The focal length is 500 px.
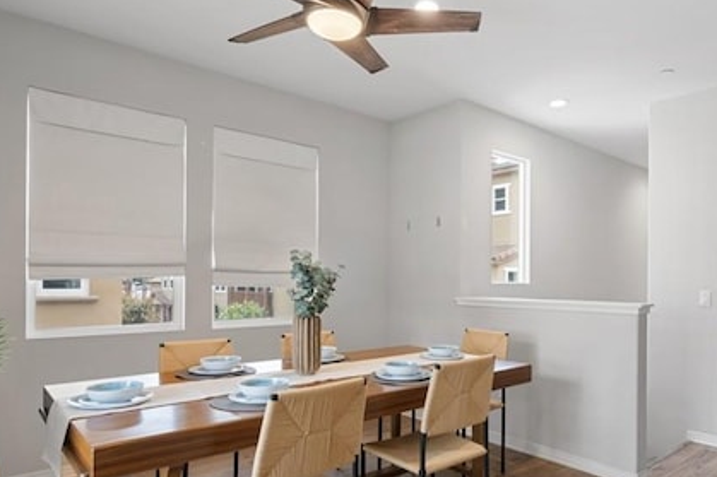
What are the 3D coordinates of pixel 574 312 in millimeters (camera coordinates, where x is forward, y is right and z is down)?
(3303, 1509, 513)

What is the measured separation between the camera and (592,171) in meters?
5.95

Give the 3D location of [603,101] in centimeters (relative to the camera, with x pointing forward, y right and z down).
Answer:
(428, 218, -122)

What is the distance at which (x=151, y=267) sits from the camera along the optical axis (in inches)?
151

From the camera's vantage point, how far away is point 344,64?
387cm

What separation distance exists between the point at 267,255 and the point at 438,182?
5.38 feet

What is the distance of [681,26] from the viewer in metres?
2.89

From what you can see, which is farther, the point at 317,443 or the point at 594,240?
the point at 594,240

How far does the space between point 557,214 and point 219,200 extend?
11.7 ft

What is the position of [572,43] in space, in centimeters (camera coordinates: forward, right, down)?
(324, 142, -128)

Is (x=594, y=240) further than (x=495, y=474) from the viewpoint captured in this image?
Yes

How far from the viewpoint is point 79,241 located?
11.8 ft

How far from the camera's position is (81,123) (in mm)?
3660

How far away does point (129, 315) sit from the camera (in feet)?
12.7

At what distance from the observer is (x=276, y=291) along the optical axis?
4480 mm

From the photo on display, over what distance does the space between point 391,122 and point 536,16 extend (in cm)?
234

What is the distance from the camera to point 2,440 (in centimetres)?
330

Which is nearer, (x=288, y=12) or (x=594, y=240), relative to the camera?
(x=288, y=12)

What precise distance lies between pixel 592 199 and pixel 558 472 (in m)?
3.82

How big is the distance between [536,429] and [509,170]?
290 cm

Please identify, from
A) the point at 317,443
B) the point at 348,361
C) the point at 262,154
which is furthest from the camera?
the point at 262,154

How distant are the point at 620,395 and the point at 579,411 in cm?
34

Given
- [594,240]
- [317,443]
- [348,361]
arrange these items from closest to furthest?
1. [317,443]
2. [348,361]
3. [594,240]
